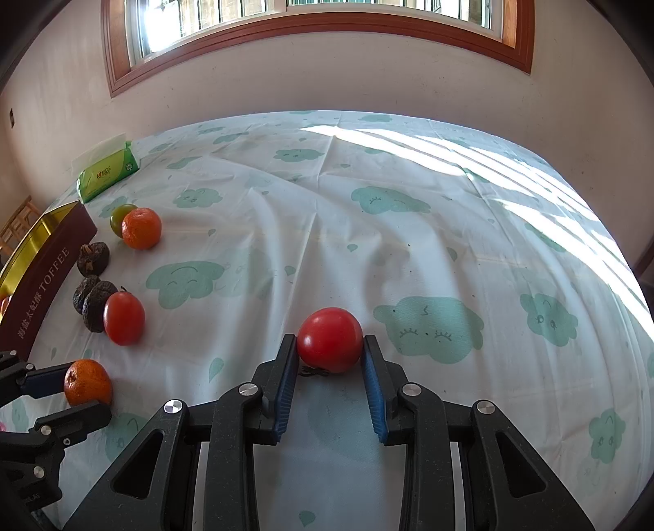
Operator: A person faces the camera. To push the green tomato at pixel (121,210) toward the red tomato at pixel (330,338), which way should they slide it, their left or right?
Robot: left
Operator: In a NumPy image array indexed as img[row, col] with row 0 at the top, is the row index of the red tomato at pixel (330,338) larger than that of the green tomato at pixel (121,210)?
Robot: yes
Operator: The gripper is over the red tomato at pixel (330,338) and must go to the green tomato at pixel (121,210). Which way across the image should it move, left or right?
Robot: left
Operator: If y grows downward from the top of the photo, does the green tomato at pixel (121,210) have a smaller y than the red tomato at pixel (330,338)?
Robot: yes
